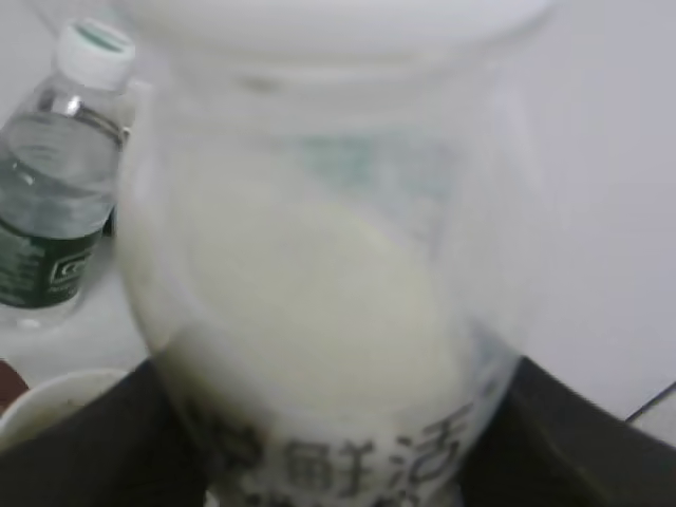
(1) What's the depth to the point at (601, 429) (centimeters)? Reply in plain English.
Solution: Depth: 7.0 cm.
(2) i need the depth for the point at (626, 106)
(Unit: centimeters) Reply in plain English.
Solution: It's 29.4 cm away.
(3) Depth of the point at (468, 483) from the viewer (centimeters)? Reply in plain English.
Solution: Around 9.8 cm.
